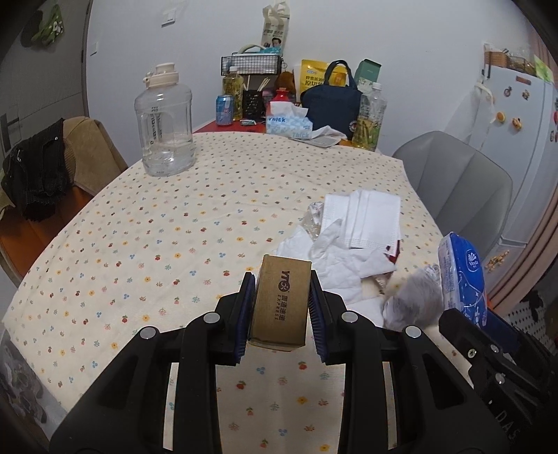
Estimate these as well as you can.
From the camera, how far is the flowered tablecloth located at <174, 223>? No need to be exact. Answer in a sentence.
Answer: Relative to the camera, the flowered tablecloth sits at a depth of 28 cm.
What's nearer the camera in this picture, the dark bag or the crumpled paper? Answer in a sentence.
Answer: Between the dark bag and the crumpled paper, the one closer to the camera is the crumpled paper.
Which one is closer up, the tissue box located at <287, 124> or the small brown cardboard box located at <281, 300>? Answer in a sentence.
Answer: Comparing the tissue box located at <287, 124> with the small brown cardboard box located at <281, 300>, the nearer to the camera is the small brown cardboard box.
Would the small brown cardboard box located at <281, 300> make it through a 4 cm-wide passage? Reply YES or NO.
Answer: YES
